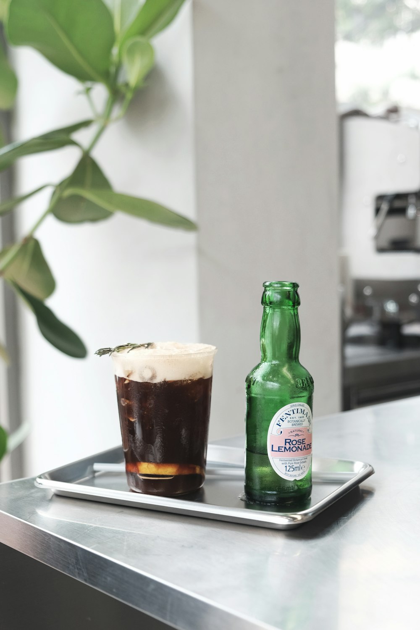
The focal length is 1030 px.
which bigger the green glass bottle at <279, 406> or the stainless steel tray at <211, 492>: the stainless steel tray
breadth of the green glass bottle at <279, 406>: 0.044m
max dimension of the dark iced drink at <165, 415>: 0.106m
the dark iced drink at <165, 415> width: 0.063m
